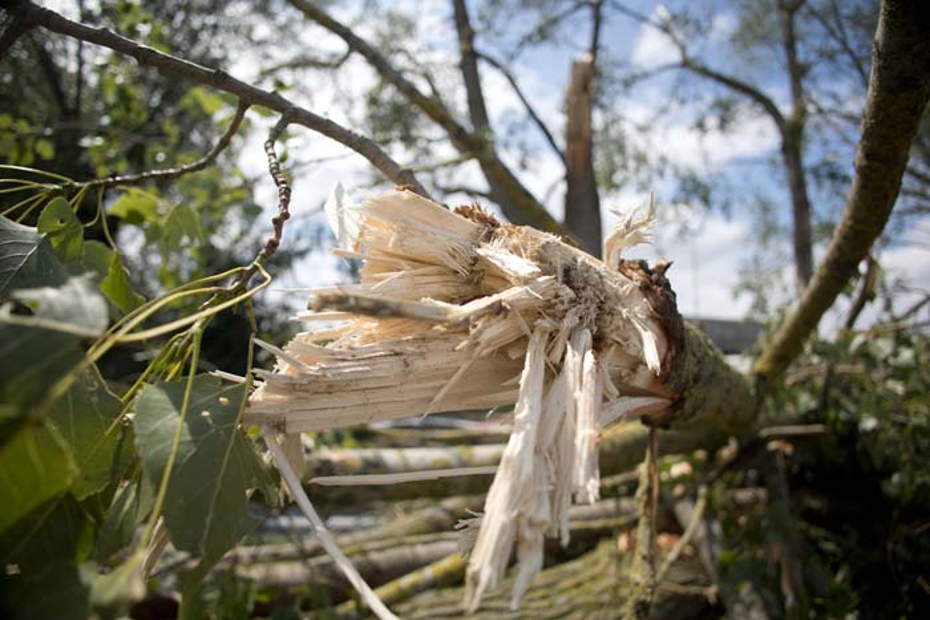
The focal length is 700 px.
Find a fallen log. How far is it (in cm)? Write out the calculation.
Pixel: (501, 355)
Opposite edges: (310, 315), (752, 410)
Apparent size = √((752 − 310)² + (410 − 315)²) = 452 px
True size ≈ 42.0 cm
Distance = focal length × true size ÷ apparent size = 700 × 42.0 ÷ 452 = 65.0 cm
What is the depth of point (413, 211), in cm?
68.0
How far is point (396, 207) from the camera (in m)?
0.676
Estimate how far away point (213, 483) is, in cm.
52.8
